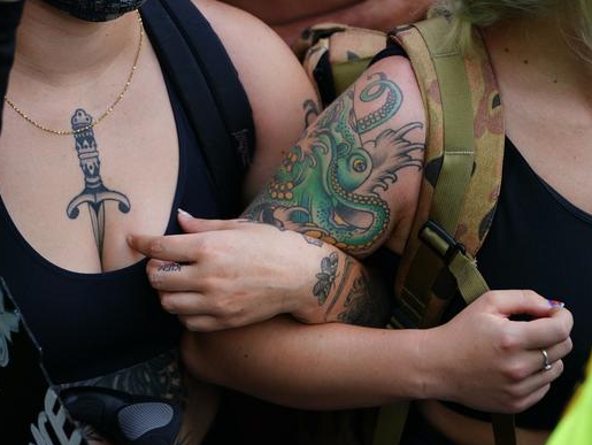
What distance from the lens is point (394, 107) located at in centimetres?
206

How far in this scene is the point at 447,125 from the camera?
6.69 ft

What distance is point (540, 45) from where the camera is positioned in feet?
7.08

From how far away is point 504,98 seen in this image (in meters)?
2.14

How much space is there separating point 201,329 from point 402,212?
408 millimetres

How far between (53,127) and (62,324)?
1.19 feet

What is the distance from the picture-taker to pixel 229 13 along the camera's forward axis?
2373 mm

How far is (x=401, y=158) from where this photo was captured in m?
2.05

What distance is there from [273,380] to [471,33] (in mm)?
717

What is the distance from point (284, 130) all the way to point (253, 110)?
8cm

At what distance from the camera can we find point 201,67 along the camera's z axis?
2249mm

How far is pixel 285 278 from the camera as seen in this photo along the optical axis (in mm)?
2054

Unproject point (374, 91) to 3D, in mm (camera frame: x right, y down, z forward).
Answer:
(137, -229, 2090)

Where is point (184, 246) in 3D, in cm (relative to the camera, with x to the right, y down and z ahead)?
(-19, 4, 206)

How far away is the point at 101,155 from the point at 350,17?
98cm

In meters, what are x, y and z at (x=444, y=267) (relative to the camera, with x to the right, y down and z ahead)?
(0.26, 0.08, 2.07)

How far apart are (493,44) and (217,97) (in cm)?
52

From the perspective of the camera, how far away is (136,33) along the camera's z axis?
2276mm
